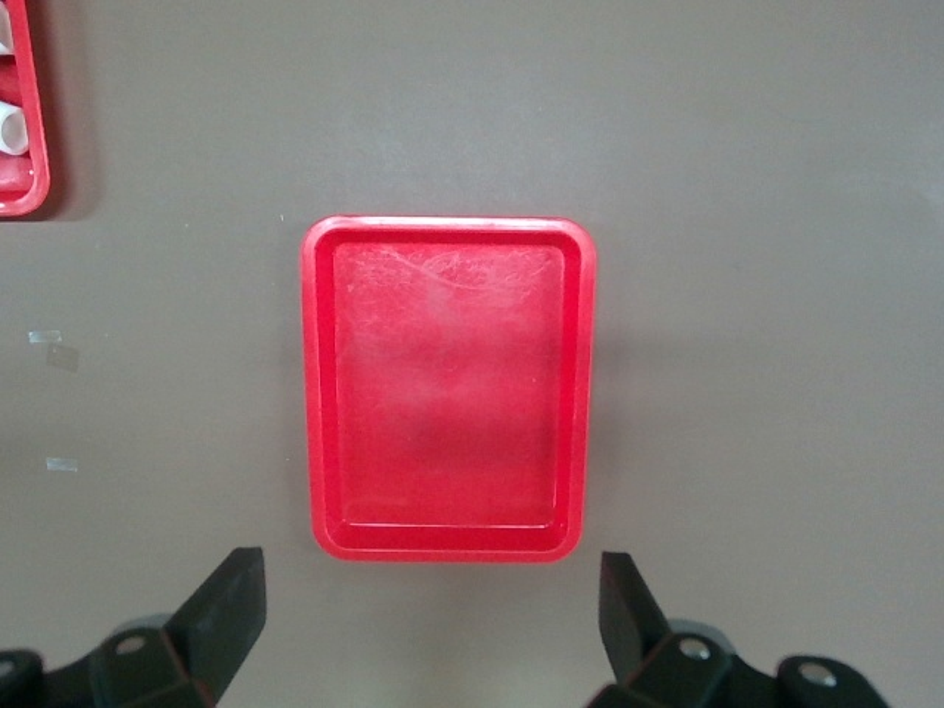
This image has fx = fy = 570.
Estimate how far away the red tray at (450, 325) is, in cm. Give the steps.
Actual span ≈ 32.8 cm
Edge pixels: (445, 559), (448, 218)
Span in the image = √((448 - 445)² + (559 - 218)²) = 341 px
Distance = focal length × actual span / span in the image = 570 × 32.8 / 341 = 54.8 cm
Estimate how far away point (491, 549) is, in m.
0.564
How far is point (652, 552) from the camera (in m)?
0.593
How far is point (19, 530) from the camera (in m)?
0.590
